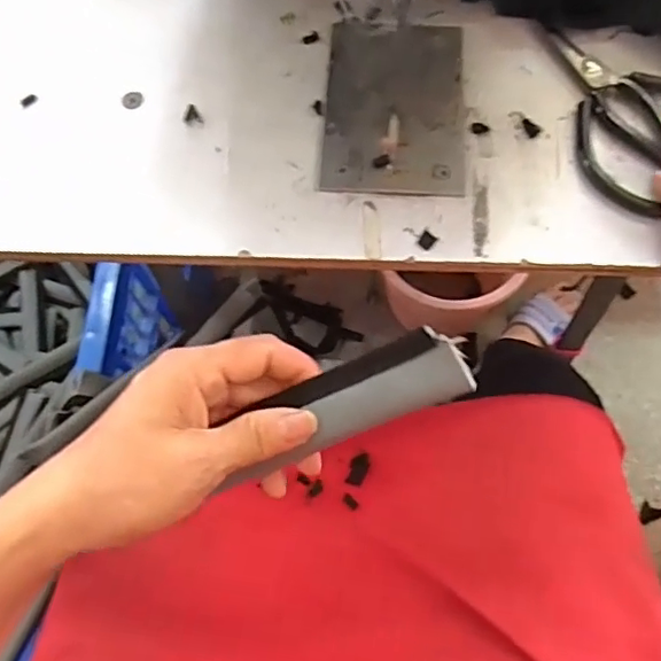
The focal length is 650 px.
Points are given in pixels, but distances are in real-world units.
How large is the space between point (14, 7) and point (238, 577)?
443mm

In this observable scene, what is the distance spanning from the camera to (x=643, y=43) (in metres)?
0.43

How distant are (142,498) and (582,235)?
0.29 meters

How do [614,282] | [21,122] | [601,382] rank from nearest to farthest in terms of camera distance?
[21,122]
[614,282]
[601,382]

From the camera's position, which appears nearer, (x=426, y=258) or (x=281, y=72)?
(x=426, y=258)

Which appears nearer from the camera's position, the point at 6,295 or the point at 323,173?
the point at 323,173

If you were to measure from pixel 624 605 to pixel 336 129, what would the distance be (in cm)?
34.6

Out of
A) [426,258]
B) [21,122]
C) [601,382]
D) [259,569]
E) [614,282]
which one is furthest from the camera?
[601,382]

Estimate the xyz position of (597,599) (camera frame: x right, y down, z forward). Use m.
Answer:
(0.161, 0.162, 0.395)

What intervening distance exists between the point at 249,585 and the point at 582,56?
43.3 centimetres

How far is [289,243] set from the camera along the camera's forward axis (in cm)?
39.5

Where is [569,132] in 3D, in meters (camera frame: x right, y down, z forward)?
(0.157, -0.130, 0.413)

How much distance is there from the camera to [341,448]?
507 mm

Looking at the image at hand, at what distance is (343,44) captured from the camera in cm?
44.7

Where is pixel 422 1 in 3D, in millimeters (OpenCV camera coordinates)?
(68, -241, 460)

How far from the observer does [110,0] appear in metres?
0.47

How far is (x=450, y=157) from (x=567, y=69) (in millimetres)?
113

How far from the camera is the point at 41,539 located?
268 millimetres

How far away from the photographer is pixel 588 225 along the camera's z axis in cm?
39.0

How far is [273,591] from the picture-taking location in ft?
1.53

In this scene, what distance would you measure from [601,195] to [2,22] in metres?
0.43

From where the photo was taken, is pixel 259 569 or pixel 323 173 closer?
pixel 323 173

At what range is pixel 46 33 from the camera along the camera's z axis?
1.516 ft
